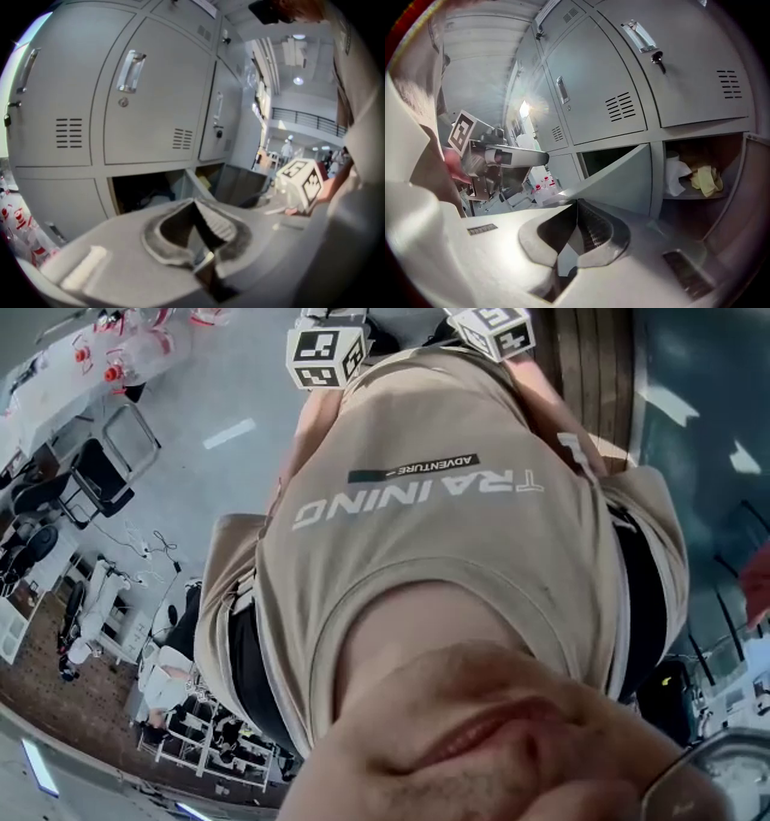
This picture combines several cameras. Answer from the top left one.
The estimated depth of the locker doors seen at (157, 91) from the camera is 0.210 m.
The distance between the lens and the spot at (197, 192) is 0.293 m.
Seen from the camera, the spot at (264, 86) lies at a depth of 3.214 m.
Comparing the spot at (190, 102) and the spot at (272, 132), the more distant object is the spot at (272, 132).
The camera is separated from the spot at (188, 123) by 0.307 m.
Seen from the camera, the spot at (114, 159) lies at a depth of 0.191 m.
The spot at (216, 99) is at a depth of 0.348 m.
